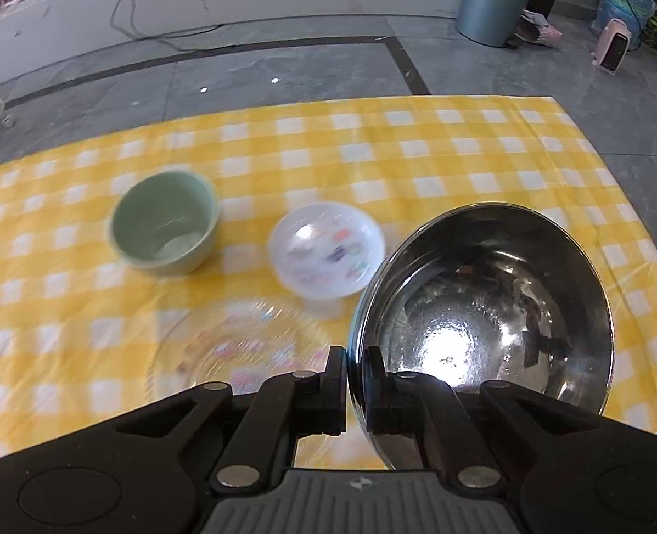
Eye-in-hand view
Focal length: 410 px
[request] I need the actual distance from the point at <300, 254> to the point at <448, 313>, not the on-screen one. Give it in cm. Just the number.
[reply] 19.4
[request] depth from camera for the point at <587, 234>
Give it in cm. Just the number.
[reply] 38.2
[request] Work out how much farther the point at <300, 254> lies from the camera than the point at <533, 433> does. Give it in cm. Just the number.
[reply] 28.9
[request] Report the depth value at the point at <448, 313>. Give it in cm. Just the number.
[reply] 18.3
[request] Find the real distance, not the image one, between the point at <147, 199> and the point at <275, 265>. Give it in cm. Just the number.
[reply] 13.1
